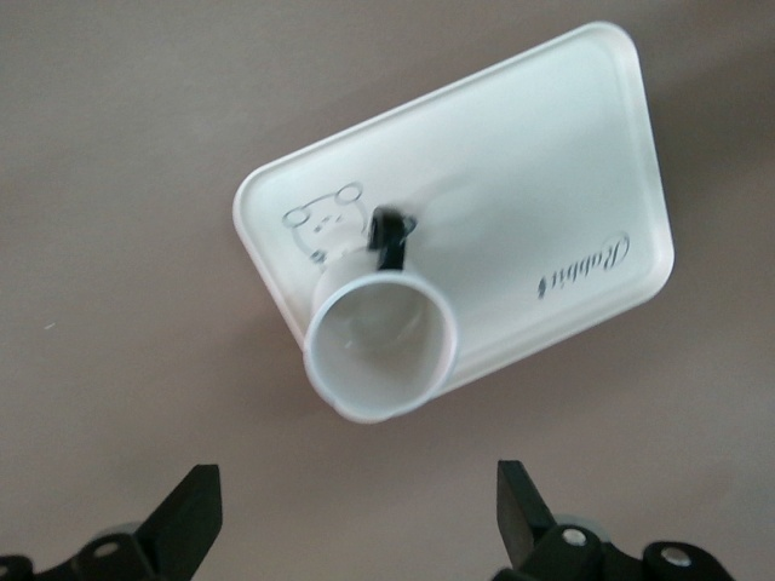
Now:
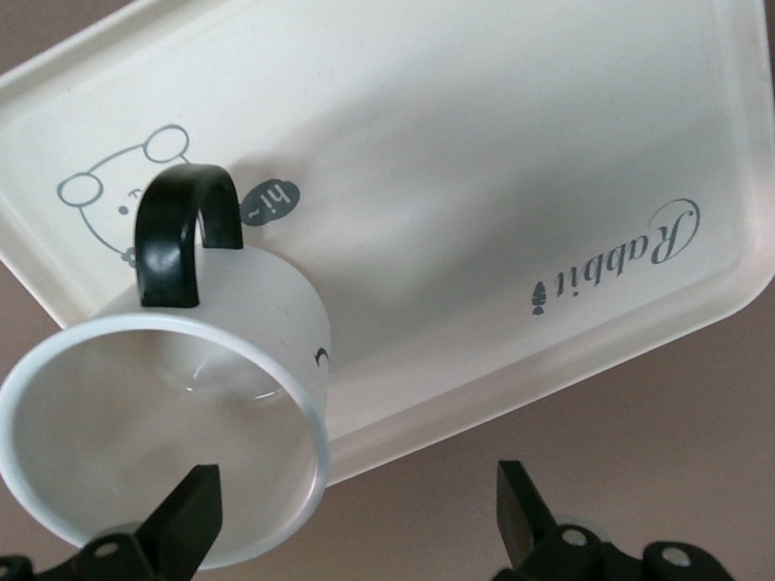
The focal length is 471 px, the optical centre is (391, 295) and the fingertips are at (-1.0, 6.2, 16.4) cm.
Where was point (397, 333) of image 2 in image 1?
[462, 306]
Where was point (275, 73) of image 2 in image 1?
[412, 159]
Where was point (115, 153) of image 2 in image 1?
[319, 197]
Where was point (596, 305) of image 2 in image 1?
[573, 293]
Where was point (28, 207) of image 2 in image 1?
[265, 226]
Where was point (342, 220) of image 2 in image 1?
[438, 238]
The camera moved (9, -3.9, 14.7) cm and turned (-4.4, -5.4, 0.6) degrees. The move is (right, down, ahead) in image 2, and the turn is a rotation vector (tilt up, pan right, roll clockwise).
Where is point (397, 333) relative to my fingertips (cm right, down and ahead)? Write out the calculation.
In image 1: (462, 306)
Lens distortion: small
Without the rotation = (462, 306) rotated by (4.4, 5.4, -0.6) degrees = (508, 269)
Disparity in x = 508 - 397 = 111 px
Pixels from centre = 508 - 391 = 117 px
Depth = (focal length * move right - pixels from centre * move ahead) / disparity = (471 * 9 - 117 * 14.7) / 111 = (4239 - 1719.9) / 111 = 2519.1 / 111 = 22.7 cm
Right of the camera = (x - centre x) * depth / focal length = (397 - 391) * 22.7 / 471 = 0.3 cm
Down from the camera = (y - centre y) * depth / focal length = (333 - 295) * 22.7 / 471 = 1.8 cm
Offset = (right, down, depth) - fingertips = (0.3, 1.8, 22.7) - (-1.0, 6.2, 16.4) = (1.3, -4.4, 6.3) cm
Between the fingers? no
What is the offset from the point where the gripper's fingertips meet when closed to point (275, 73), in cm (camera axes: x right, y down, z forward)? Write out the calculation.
In image 1: (412, 159)
Lens distortion: small
Without the rotation = (412, 159) rotated by (4.4, 5.4, -0.6) degrees = (456, 117)
Disparity in x = 456 - 275 = 181 px
Pixels from centre = 456 - 391 = 65 px
Depth = (focal length * move right - pixels from centre * move ahead) / disparity = (471 * 9 - 65 * 14.7) / 181 = (4239 - 955.5) / 181 = 3283.5 / 181 = 18.1 cm
Right of the camera = (x - centre x) * depth / focal length = (275 - 391) * 18.1 / 471 = -4.5 cm
Down from the camera = (y - centre y) * depth / focal length = (73 - 295) * 18.1 / 471 = -8.5 cm
Offset = (right, down, depth) - fingertips = (-4.5, -8.5, 18.1) - (-1.0, 6.2, 16.4) = (-3.5, -14.7, 1.7) cm
Between the fingers? no
